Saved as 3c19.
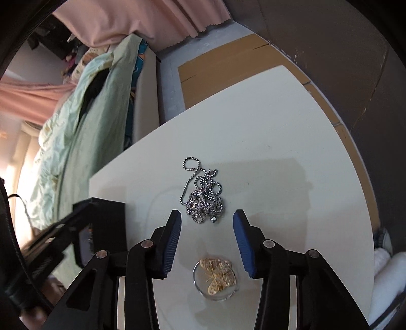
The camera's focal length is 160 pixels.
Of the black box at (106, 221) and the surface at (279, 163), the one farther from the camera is the black box at (106, 221).
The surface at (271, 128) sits 14 cm from the camera.
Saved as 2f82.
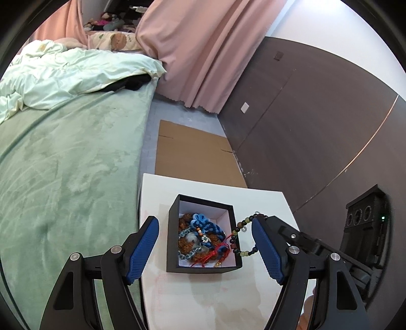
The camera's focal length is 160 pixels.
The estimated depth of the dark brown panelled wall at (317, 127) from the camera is 68 cm.
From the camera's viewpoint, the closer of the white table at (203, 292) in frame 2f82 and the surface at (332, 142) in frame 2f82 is the white table at (203, 292) in frame 2f82.
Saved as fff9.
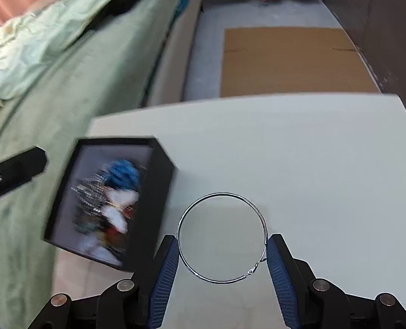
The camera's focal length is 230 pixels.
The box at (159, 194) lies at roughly 23 cm from the camera.
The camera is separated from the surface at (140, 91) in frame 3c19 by 66 cm.
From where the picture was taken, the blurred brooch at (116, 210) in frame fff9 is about 21 cm away.
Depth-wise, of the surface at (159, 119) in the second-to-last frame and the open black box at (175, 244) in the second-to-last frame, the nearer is the open black box at (175, 244) in the second-to-last frame.
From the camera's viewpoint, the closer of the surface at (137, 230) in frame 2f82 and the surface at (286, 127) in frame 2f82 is the surface at (137, 230) in frame 2f82.
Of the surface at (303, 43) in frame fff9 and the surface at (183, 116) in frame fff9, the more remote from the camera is the surface at (303, 43) in frame fff9.
